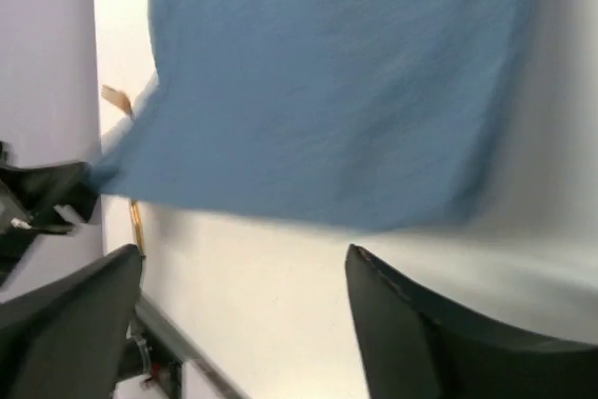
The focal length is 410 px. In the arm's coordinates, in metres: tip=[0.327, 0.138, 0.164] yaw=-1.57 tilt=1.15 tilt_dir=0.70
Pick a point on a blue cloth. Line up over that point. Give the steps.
Blue cloth: at (335, 86)
Where the gripper would land: (459, 222)
Gap right in the picture: about -0.095 m
Gap up in the picture: about 0.087 m
Picture right, in the arm's axes = (cos(yaw), sin(yaw)) = (cos(-1.57), sin(-1.57)) = (0.001, -1.000)
Picture up, in the arm's axes = (-sin(yaw), cos(yaw)) = (1.000, 0.001)
Move = gap right * picture right + gap up * picture up = -0.095 * (0.001, -1.000) + 0.087 * (1.000, 0.001) = (0.087, 0.095) m
Goal = tip + move = (0.327, 0.138) + (0.087, 0.095) = (0.414, 0.233) m
Length of the move = sqrt(0.087^2 + 0.095^2) = 0.129 m
Lined up to begin with (within 0.02 m)? 0.129 >= 0.02, so no
